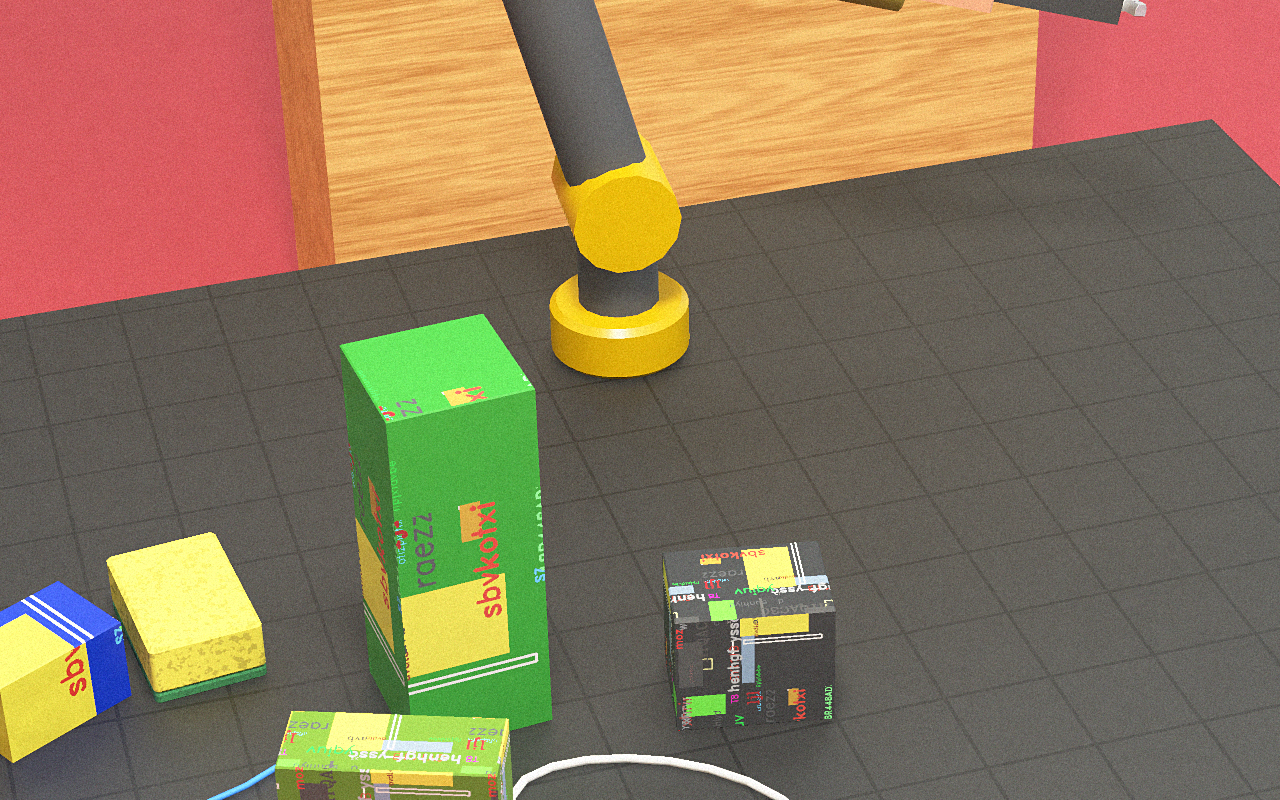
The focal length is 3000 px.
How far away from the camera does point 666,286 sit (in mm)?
1816

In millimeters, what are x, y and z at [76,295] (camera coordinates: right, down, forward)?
(-601, -111, 3196)

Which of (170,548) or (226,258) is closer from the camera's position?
(170,548)

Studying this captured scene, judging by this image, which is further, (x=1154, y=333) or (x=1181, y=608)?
(x=1154, y=333)

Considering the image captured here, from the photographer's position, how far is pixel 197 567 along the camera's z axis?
1.58 metres

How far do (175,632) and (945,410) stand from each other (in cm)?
48.5

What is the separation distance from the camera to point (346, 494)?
1699 mm

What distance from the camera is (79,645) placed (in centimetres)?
150.6

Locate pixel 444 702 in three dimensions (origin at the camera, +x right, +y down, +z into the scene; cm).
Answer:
(-9.7, 15.0, 148.9)

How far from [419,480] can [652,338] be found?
388 mm

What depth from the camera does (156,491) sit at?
170.6 centimetres

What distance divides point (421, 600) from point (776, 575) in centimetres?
18.3

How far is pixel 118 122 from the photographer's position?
3534 millimetres

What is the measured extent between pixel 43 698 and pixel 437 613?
210mm

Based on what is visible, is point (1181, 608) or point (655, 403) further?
point (655, 403)

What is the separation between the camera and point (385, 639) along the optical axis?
4.931 feet

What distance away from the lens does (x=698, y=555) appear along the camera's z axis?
1522mm
